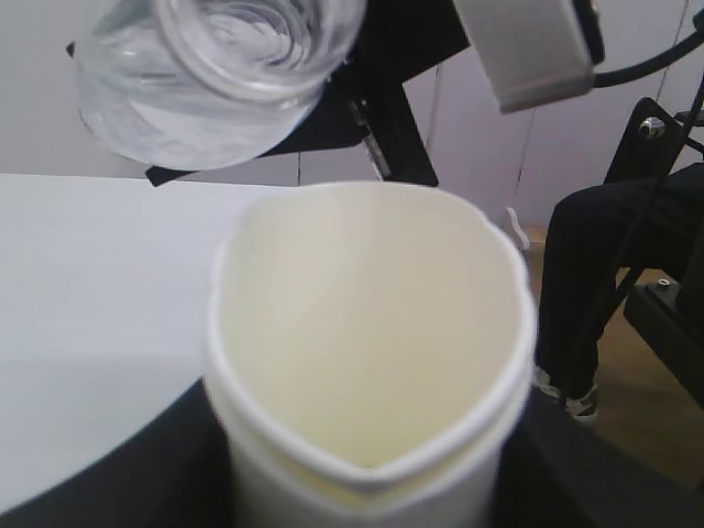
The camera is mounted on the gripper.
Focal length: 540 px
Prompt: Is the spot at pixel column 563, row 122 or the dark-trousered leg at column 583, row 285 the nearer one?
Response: the dark-trousered leg at column 583, row 285

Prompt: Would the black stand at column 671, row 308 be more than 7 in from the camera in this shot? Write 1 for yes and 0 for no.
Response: 1

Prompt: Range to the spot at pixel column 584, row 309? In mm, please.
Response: 1064 mm

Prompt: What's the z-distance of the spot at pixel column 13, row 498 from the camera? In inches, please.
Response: 8.6 in

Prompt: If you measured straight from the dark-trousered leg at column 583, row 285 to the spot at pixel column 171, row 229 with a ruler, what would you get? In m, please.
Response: 0.848 m

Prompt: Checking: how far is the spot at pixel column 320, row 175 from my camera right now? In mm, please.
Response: 1731 mm

